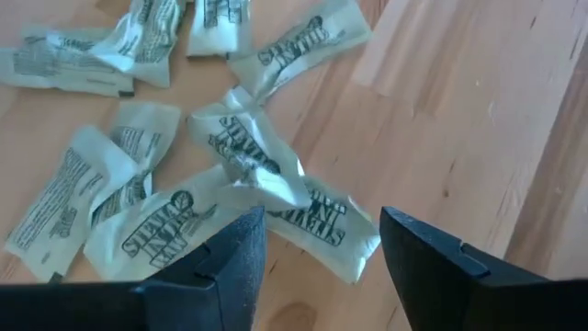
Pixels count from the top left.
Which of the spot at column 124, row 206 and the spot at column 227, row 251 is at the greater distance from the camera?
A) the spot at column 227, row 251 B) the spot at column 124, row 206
B
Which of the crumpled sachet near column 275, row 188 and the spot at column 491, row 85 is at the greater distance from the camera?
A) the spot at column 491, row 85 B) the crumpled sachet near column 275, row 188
A
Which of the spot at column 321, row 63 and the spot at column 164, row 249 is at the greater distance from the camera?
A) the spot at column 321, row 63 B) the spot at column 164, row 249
A
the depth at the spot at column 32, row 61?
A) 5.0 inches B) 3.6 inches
A
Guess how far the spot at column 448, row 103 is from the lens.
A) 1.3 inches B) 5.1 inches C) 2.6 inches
B
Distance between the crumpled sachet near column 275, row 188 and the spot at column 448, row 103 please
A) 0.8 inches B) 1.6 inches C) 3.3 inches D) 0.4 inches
C
